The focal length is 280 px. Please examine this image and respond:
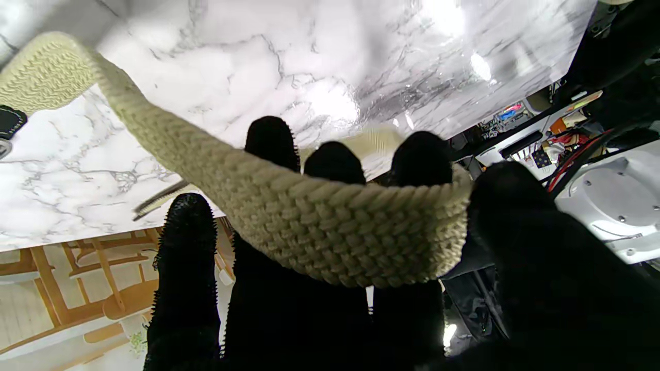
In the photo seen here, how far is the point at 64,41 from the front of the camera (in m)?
0.141

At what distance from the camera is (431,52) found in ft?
1.026

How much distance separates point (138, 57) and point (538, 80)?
70.7 cm

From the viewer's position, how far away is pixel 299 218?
0.072 m

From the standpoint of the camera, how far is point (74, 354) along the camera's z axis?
0.465 meters

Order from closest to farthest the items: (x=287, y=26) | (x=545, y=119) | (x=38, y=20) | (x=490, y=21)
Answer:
(x=38, y=20) < (x=287, y=26) < (x=490, y=21) < (x=545, y=119)

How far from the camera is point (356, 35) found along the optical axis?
0.240 metres

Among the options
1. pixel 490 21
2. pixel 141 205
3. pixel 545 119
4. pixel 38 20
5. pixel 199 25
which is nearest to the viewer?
pixel 38 20

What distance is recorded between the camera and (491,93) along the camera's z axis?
540mm

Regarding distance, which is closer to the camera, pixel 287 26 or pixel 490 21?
pixel 287 26

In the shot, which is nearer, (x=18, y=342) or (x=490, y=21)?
(x=490, y=21)

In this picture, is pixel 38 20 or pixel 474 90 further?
pixel 474 90

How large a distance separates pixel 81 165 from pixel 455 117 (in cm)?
63.6

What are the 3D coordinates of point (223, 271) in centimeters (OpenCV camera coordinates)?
(-29.0, 24.1, 81.6)

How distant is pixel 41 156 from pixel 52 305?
0.407 m

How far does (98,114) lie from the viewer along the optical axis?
0.212 meters

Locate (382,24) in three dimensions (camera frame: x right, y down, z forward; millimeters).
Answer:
(51, -141, 240)

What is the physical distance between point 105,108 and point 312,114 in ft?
0.680

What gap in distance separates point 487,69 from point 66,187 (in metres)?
0.562

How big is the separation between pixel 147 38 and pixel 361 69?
196mm

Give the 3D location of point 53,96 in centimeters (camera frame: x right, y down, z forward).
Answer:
(-17.1, -5.9, 17.6)

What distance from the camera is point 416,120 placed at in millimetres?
523

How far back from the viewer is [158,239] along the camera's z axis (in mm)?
695
